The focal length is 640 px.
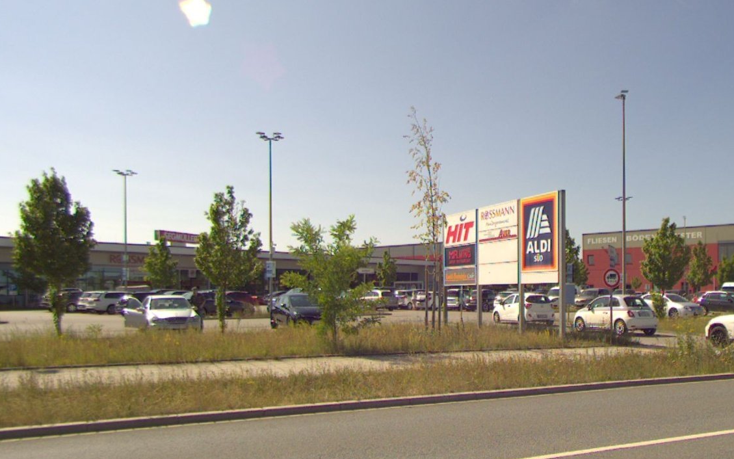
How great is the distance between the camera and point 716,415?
23.8ft

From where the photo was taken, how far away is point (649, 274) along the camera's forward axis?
29661mm

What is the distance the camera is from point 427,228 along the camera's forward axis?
62.9ft

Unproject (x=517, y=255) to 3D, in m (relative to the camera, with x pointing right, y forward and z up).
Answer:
(5.14, 21.33, -0.81)

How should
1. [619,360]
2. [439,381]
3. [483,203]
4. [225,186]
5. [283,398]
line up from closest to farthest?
[283,398], [439,381], [619,360], [225,186], [483,203]

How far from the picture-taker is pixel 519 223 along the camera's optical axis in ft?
70.0

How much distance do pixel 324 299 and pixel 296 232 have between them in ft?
5.52

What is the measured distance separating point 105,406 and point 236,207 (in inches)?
556

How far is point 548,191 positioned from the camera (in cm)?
1986

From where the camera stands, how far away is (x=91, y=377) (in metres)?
10.3

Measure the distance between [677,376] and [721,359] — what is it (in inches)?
75.5

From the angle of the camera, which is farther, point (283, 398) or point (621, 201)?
point (621, 201)

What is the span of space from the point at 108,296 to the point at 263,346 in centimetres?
3221

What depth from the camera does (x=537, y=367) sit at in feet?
37.1

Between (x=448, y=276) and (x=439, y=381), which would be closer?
(x=439, y=381)

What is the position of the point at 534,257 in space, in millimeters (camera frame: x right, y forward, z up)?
(5470, 20410, -844)

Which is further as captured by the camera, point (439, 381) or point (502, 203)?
point (502, 203)

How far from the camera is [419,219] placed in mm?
18542

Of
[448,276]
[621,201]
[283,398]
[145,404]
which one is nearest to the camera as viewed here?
[145,404]

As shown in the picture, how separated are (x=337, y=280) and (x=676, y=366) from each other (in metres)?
7.98

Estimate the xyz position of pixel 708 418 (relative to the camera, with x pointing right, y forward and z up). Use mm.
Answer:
(4068, 7060, -2152)

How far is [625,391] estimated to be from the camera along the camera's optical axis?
30.9ft

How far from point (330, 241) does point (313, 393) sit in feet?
25.3
